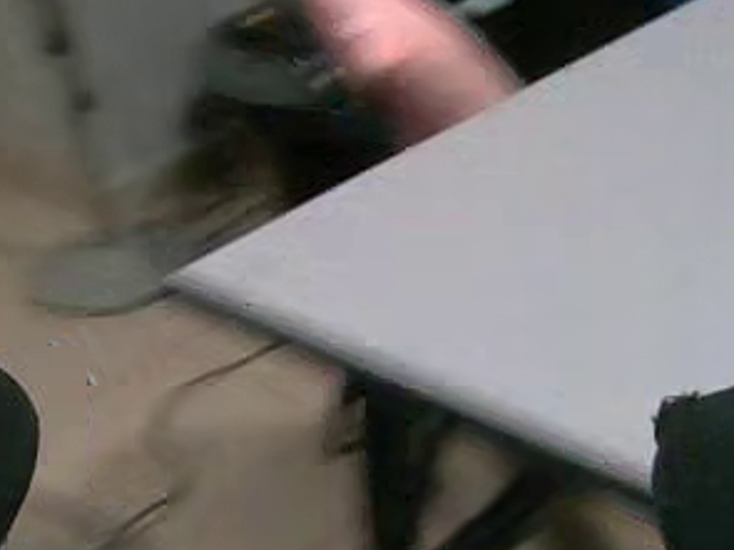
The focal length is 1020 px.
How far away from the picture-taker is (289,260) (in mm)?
462

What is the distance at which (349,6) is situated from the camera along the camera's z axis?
36.87 inches

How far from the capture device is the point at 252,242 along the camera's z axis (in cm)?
48.0

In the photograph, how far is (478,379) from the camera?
1.213 ft

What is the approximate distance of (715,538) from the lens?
91 mm
